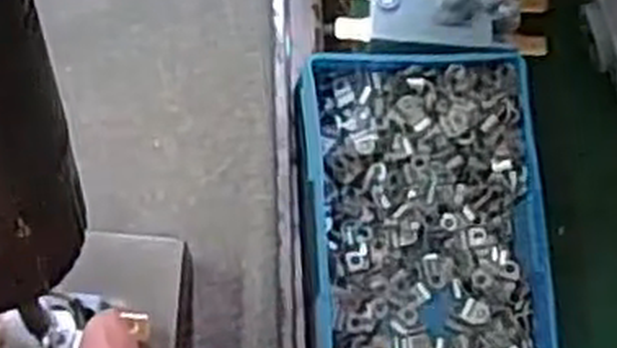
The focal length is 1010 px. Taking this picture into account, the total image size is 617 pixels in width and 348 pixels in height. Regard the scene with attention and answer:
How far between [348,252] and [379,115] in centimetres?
4.3

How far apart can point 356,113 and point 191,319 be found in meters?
0.082

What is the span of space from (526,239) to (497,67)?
54mm

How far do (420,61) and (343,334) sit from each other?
87mm

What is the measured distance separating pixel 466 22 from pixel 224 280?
0.112 m

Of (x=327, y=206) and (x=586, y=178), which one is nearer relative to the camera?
(x=327, y=206)

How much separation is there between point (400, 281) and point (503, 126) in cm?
5.7

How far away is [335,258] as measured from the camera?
1.021 feet

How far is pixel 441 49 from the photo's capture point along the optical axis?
1.035ft

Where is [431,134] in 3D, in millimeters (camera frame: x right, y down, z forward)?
(38, -12, 318)

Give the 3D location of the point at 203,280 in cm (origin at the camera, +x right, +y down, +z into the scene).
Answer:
(-3.0, 3.0, 28.6)

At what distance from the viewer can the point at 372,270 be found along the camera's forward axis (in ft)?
1.032

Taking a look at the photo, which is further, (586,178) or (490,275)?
(586,178)

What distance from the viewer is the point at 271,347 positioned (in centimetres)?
28.6

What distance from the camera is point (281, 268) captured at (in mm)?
295

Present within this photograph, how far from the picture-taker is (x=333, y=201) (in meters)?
0.312

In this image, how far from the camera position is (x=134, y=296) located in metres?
0.261

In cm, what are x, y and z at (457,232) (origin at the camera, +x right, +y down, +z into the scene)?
(4.6, 1.8, 31.7)

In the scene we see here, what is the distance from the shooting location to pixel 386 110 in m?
0.316

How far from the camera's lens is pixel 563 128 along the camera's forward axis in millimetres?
349

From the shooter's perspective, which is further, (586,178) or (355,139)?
(586,178)
